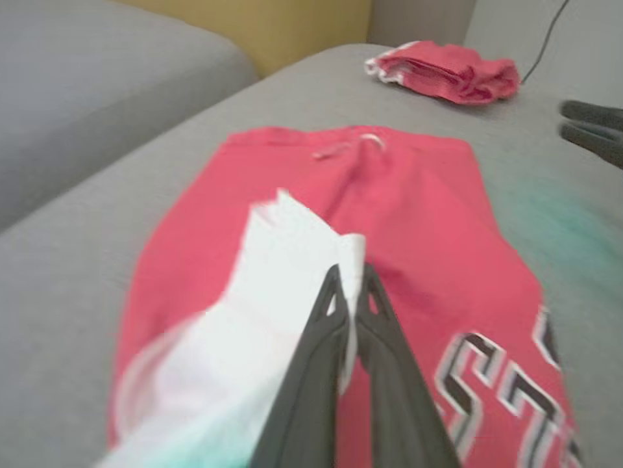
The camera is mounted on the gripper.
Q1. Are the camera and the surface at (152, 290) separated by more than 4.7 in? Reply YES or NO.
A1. YES

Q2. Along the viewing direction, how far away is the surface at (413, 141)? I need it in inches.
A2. It's roughly 11.8 in from the lens.

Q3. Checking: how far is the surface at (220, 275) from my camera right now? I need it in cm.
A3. The surface at (220, 275) sits about 19.3 cm away.

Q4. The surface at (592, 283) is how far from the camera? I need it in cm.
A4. Close to 22.1 cm.

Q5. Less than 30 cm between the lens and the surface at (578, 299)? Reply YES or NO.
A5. YES

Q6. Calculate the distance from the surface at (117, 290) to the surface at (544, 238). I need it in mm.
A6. They're about 317 mm apart.

